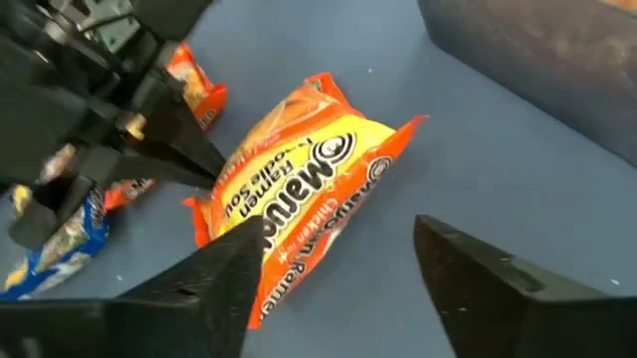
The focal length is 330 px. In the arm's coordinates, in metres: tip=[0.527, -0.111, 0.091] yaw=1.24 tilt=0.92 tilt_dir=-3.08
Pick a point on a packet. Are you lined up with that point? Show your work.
Packet: pixel (311, 160)
Spot straight below the gripper: (397, 267)
Offset right in the picture ≈ -0.025 m
Offset up in the picture ≈ 0.045 m
Picture right, in the arm's axes = (cos(yaw), sin(yaw)) = (cos(1.24), sin(1.24)) = (0.325, 0.946)
Picture up, in the arm's axes = (-sin(yaw), cos(yaw)) = (-0.946, 0.325)
Move = offset right × picture right + offset up × picture up = -0.025 × (0.325, 0.946) + 0.045 × (-0.946, 0.325) = (-0.051, -0.009) m
New position = tip + move = (0.527, -0.111) + (-0.051, -0.009) = (0.476, -0.120) m
Length of the move = √((-0.051)² + (-0.009)²) = 0.052 m
Lined up (within 0.02 m)? 0.052 ≥ 0.02, so no
